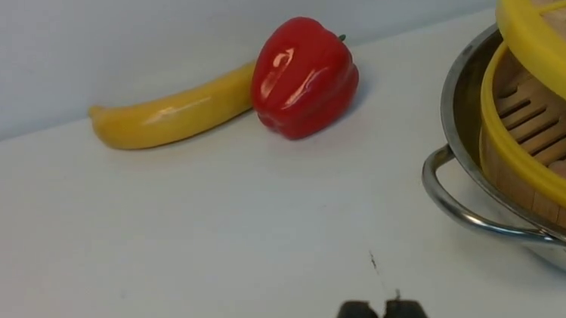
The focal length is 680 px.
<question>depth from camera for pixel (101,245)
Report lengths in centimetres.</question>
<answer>47.8 centimetres</answer>
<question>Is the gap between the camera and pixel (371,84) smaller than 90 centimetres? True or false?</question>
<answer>true</answer>
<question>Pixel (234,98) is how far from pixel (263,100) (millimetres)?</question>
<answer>52 millimetres</answer>
